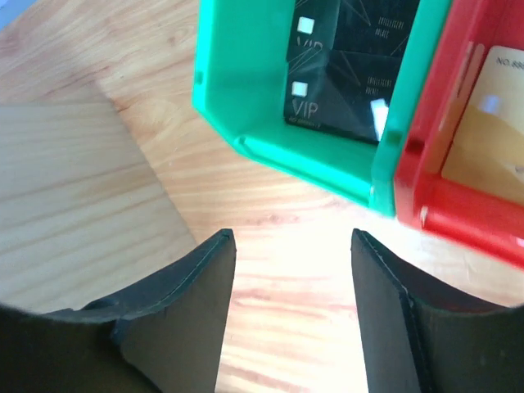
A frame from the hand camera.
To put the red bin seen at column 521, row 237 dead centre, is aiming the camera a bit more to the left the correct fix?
no
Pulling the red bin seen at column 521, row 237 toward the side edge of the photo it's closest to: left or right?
right
